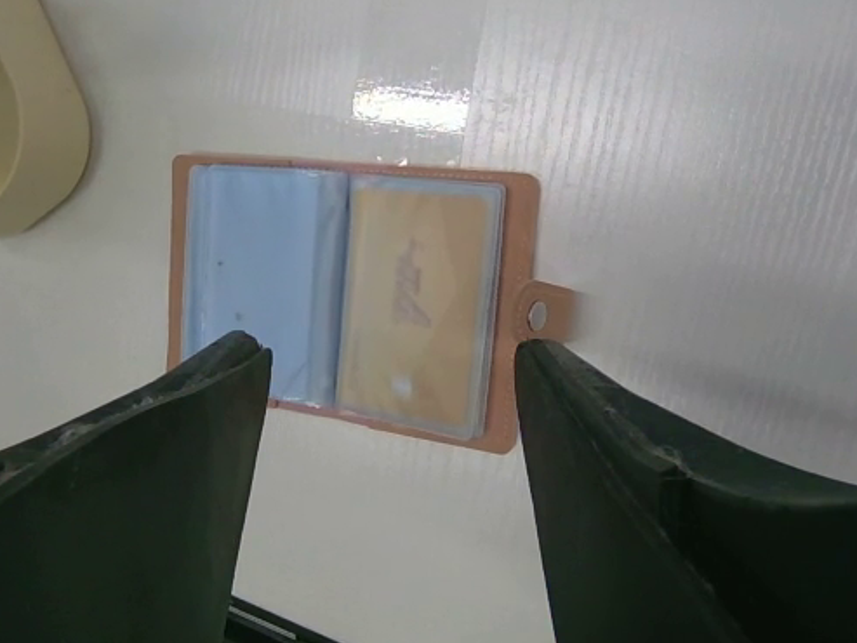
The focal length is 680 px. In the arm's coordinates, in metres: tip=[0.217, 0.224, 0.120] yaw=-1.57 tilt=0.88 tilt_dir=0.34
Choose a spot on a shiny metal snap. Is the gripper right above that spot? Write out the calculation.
Shiny metal snap: at (539, 315)
Going straight down, the gripper lands at: (515, 298)
Offset right in the image ≈ 0.009 m
Offset up in the image ≈ -0.006 m
Image right, in the arm's axes = (cos(yaw), sin(yaw)) = (cos(-1.57), sin(-1.57)) = (0.001, -1.000)
Image up, in the arm's axes = (-sin(yaw), cos(yaw)) = (1.000, 0.001)
Move = offset right × image right + offset up × image up = 0.009 × (0.001, -1.000) + (-0.006) × (1.000, 0.001) = (-0.006, -0.009) m
Target = tip + move = (0.217, 0.224) + (-0.006, -0.009) = (0.211, 0.215) m
Distance to move = √((-0.006)² + (-0.009)²) = 0.011 m
Lined up (within 0.02 m)? 0.011 < 0.02, so yes
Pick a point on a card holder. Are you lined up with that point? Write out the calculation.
Card holder: at (524, 237)
Going straight down, the gripper lands at: (515, 298)
Offset right in the image ≈ 0.003 m
Offset up in the image ≈ 0.023 m
Image right, in the arm's axes = (cos(yaw), sin(yaw)) = (cos(-1.57), sin(-1.57)) = (0.001, -1.000)
Image up, in the arm's axes = (-sin(yaw), cos(yaw)) = (1.000, 0.001)
Move = offset right × image right + offset up × image up = 0.003 × (0.001, -1.000) + 0.023 × (1.000, 0.001) = (0.023, -0.003) m
Target = tip + move = (0.217, 0.224) + (0.023, -0.003) = (0.240, 0.221) m
Distance to move = √(0.023² + (-0.003)²) = 0.023 m
Lined up (within 0.02 m)? 0.023 ≥ 0.02, so no
